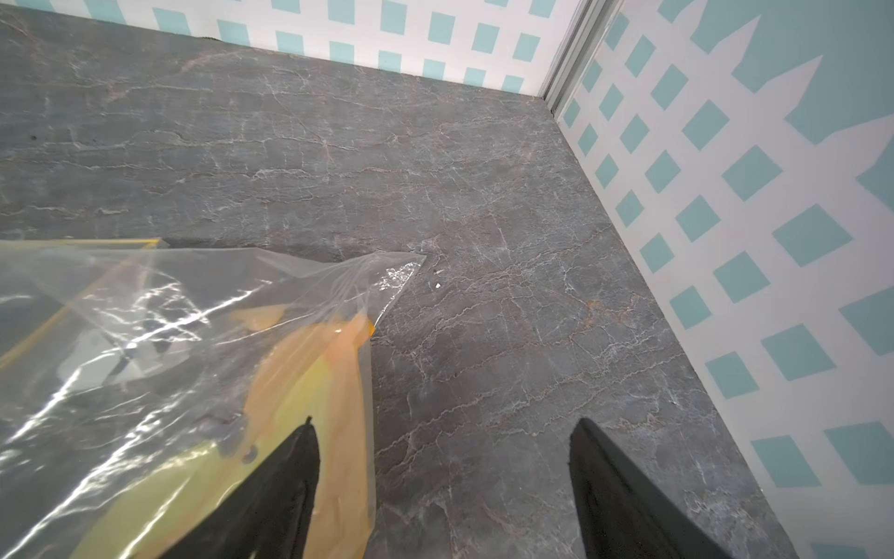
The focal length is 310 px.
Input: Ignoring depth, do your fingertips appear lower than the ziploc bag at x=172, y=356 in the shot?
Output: yes
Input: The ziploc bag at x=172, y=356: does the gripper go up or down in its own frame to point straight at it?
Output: down
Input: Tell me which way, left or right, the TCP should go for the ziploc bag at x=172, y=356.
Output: left
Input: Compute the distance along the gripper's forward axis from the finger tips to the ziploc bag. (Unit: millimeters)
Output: 65 mm
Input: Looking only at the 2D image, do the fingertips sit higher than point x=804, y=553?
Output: yes
